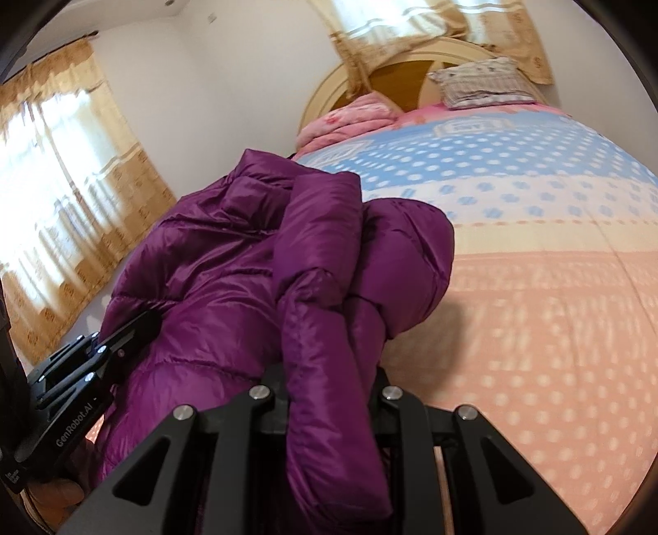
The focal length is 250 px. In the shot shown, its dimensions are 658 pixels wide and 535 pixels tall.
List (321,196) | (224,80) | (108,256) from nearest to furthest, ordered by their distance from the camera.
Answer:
(321,196) < (108,256) < (224,80)

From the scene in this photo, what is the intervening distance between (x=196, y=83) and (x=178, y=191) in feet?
3.378

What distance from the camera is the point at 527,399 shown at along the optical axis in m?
0.104

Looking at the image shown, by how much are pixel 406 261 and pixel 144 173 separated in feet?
5.721

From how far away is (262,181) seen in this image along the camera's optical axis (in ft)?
0.633

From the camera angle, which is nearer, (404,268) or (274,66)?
(404,268)

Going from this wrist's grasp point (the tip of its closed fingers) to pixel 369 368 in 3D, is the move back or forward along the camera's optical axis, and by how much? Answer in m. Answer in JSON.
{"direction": "back", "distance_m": 0.038}

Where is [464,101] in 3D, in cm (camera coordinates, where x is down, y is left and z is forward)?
(-88.7, -68.7, 85.3)

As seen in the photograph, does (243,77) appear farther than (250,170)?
Yes

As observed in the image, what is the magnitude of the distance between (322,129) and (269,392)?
4.475ft

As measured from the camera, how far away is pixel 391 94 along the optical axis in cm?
121.6

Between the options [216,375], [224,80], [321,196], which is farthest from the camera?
[224,80]

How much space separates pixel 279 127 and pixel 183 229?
2009 mm

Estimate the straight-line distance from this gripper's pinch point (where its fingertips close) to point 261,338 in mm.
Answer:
35

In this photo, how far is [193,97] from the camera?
144.3cm

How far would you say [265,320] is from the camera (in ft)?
0.457

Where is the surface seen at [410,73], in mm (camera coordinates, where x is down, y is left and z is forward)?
(-1241, -521, 1055)

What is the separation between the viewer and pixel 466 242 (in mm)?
237

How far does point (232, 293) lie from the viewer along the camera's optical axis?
151mm

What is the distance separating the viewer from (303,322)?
0.089m

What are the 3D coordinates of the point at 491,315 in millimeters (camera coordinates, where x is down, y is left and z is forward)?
(24, -128, 162)

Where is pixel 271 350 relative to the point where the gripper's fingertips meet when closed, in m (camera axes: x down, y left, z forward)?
(-0.001, 0.028, 0.000)

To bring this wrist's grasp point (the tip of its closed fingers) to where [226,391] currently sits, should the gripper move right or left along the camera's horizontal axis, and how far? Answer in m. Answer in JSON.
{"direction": "left", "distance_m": 0.046}

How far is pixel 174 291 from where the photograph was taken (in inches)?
6.79

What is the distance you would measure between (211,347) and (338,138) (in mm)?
1261

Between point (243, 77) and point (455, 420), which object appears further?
point (243, 77)

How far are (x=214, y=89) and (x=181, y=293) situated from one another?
2.352m
